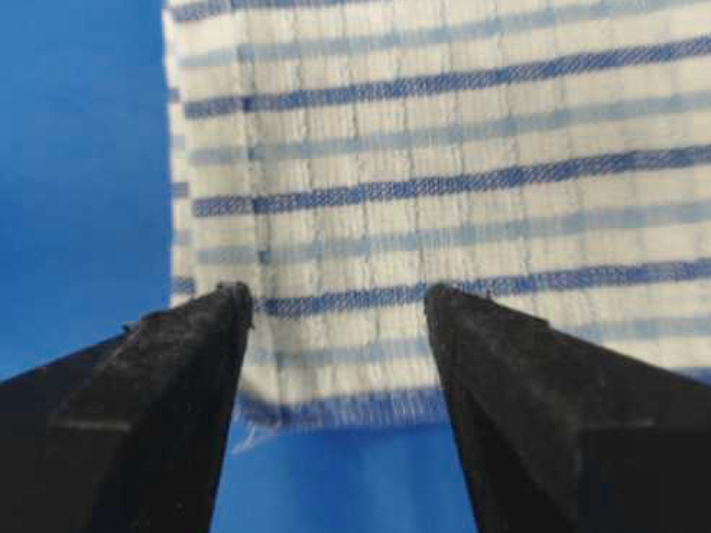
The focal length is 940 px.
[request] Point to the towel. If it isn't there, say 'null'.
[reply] (468, 149)
